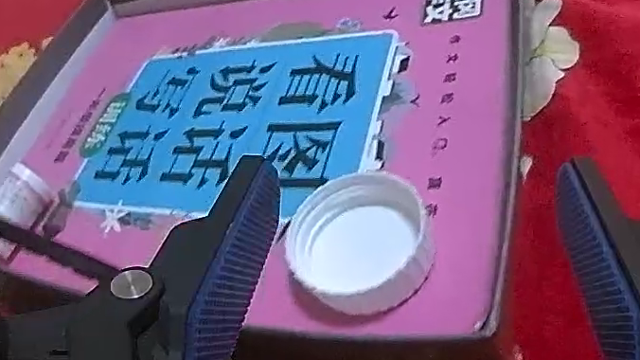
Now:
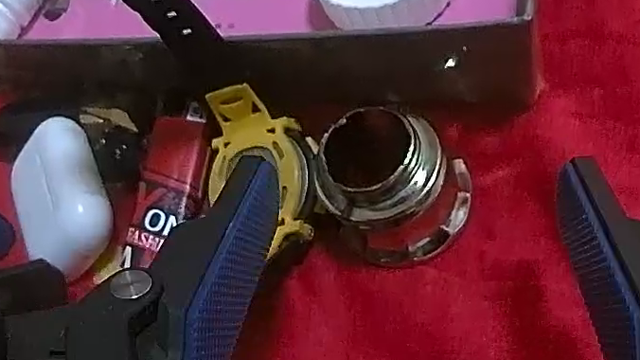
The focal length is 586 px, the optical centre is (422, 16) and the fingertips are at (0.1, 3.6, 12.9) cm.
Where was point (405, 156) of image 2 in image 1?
out of view
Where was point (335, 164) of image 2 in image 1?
out of view
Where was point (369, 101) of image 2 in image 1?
out of view
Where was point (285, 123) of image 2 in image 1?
out of view
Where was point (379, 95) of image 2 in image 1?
out of view
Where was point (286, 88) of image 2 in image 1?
[267, 357]
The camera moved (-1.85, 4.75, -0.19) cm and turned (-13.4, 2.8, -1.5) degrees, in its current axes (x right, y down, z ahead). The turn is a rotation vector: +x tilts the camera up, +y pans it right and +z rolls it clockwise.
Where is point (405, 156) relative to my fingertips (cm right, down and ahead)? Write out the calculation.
Match in image 1: out of view, so can't triangulate
Depth ≈ 14.5 cm
Right of the camera = (x - centre x) · depth / focal length = (405 - 422) · 14.5 / 586 = -0.4 cm
Down from the camera = (y - centre y) · depth / focal length = (156 - 16) · 14.5 / 586 = 3.5 cm
Offset = (right, down, depth) - fingertips = (-0.4, 3.5, 14.5) - (0.1, 3.6, 12.9) = (-0.5, -0.1, 1.6) cm
Is that point where the fingertips would close? no
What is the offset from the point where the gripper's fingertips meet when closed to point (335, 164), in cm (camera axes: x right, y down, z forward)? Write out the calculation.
Match in image 1: out of view, so can't triangulate
Depth ≈ 15.0 cm
Right of the camera = (x - centre x) · depth / focal length = (335 - 422) · 15.0 / 586 = -2.2 cm
Down from the camera = (y - centre y) · depth / focal length = (164 - 16) · 15.0 / 586 = 3.8 cm
Offset = (right, down, depth) - fingertips = (-2.2, 3.8, 15.0) - (0.1, 3.6, 12.9) = (-2.3, 0.2, 2.1) cm
Is that point where the fingertips would close? no
